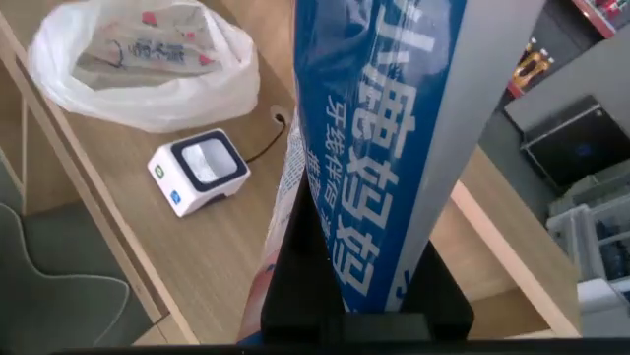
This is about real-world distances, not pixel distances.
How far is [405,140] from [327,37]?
0.082 feet

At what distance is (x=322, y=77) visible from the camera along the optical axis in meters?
0.06

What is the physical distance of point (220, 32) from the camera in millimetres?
587

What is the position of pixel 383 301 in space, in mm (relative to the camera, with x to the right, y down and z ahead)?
(14, 26, 66)

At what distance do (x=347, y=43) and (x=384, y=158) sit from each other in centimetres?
2.2

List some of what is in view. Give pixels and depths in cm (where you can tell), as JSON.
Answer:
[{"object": "pouch", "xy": [384, 147], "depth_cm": 5.6}, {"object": "scanner", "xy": [200, 170]}, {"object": "bag", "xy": [138, 59]}]

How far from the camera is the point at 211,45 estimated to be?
1.928ft

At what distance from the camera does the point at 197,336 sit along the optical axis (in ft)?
1.33

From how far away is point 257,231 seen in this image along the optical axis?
20.96 inches

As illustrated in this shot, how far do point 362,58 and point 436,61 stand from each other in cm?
1.3

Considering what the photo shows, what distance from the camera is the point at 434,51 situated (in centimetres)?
4.8

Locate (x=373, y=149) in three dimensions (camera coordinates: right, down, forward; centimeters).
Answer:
(1.1, -0.5, 5.8)

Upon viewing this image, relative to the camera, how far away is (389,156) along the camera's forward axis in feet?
0.18

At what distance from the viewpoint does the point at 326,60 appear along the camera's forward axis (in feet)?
0.21
